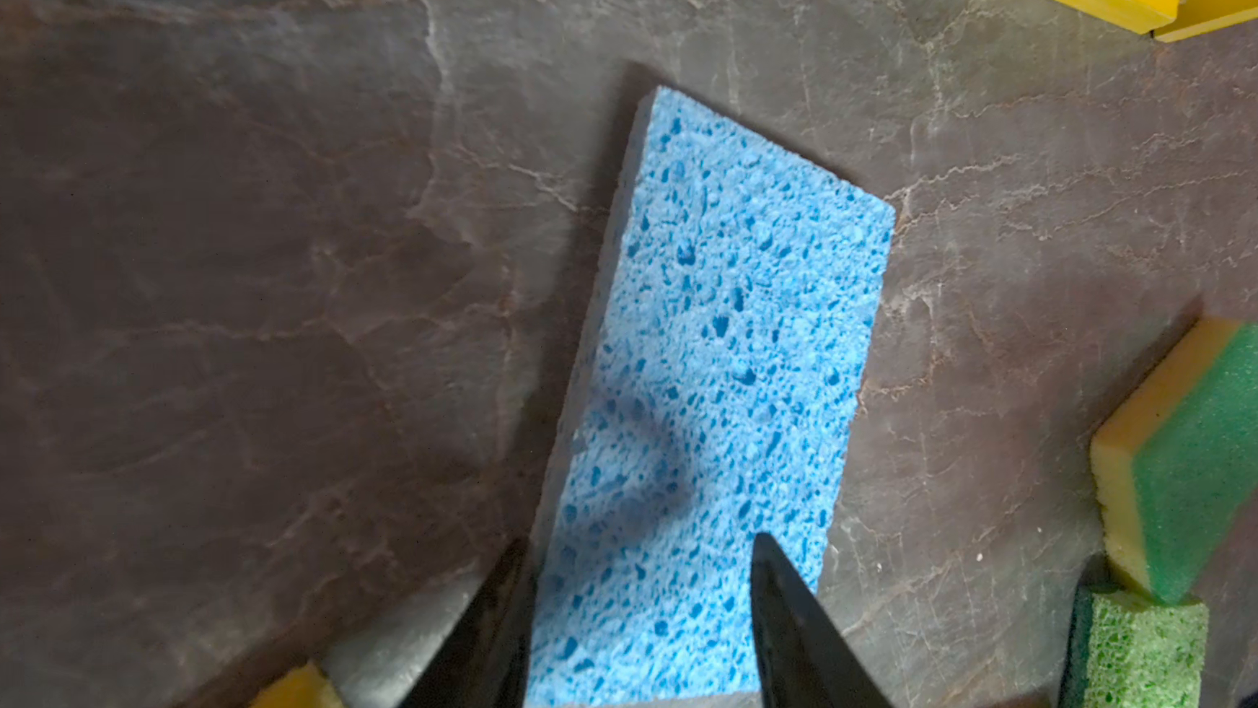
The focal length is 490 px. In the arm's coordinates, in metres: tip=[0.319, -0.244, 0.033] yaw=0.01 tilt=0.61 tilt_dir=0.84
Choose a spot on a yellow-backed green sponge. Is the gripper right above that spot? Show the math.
Yellow-backed green sponge: pixel (1184, 448)
Going straight down, the gripper lands at: (627, 539)
Error right in the picture ≈ 0.244 m
Error up in the picture ≈ -0.016 m, ignoring height (the point only appears above the landing spot because of the viewpoint)
Picture right, in the arm's axes = (cos(yaw), sin(yaw)) = (cos(0.01), sin(0.01)) = (1.000, 0.010)
Picture up, in the arm's axes = (-sin(yaw), cos(yaw)) = (-0.010, 1.000)
Move = error right × picture right + error up × picture up = 0.244 × (1.000, 0.010) + (-0.016) × (-0.010, 1.000) = (0.244, -0.014) m
Target = tip + move = (0.319, -0.244) + (0.244, -0.014) = (0.563, -0.258) m
Length of the move = √(0.244² + (-0.014)²) = 0.244 m
Lined up (within 0.02 m)? 0.244 ≥ 0.02, so no
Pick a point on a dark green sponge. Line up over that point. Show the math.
Dark green sponge: pixel (1135, 656)
Going straight down, the gripper lands at: (627, 539)
Error right in the picture ≈ 0.217 m
Error up in the picture ≈ -0.091 m
Picture right, in the arm's axes = (cos(yaw), sin(yaw)) = (cos(0.01), sin(0.01)) = (1.000, 0.010)
Picture up, in the arm's axes = (-sin(yaw), cos(yaw)) = (-0.010, 1.000)
Move = error right × picture right + error up × picture up = 0.217 × (1.000, 0.010) + (-0.091) × (-0.010, 1.000) = (0.218, -0.089) m
Target = tip + move = (0.319, -0.244) + (0.218, -0.089) = (0.537, -0.333) m
Length of the move = √(0.218² + (-0.089)²) = 0.235 m
Lined up already (within 0.02 m)? 0.235 ≥ 0.02, so no
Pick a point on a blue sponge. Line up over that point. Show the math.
Blue sponge: pixel (746, 244)
Going straight down, the gripper lands at: (627, 539)
Error right in the picture ≈ 0.029 m
Error up in the picture ≈ 0.058 m
Picture right, in the arm's axes = (cos(yaw), sin(yaw)) = (cos(0.01), sin(0.01)) = (1.000, 0.010)
Picture up, in the arm's axes = (-sin(yaw), cos(yaw)) = (-0.010, 1.000)
Move = error right × picture right + error up × picture up = 0.029 × (1.000, 0.010) + 0.058 × (-0.010, 1.000) = (0.028, 0.058) m
Target = tip + move = (0.319, -0.244) + (0.028, 0.058) = (0.347, -0.186) m
Length of the move = √(0.028² + 0.058²) = 0.064 m
Lined up already (within 0.02 m)? 0.064 ≥ 0.02, so no
